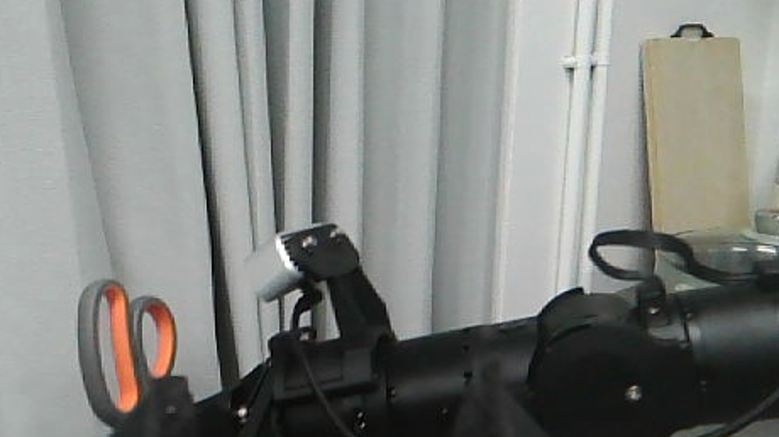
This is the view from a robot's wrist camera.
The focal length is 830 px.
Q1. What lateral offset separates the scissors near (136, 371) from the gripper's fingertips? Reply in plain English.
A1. It comes to 3.2 in left.

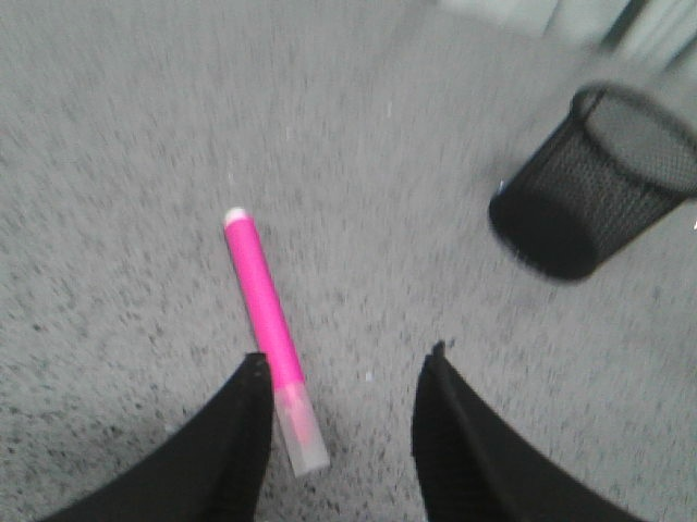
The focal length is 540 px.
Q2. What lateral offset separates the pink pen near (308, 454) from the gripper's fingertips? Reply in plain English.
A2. It comes to 0.6 in left.

